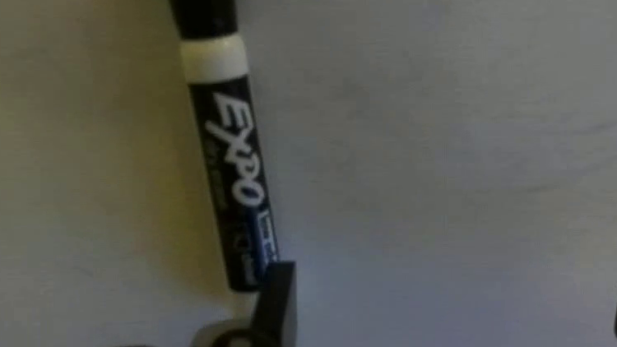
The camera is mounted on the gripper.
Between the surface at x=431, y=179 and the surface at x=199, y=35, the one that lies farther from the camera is the surface at x=431, y=179.
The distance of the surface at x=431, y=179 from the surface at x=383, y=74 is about 3.7 cm.
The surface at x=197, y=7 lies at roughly 15.7 cm from the camera.
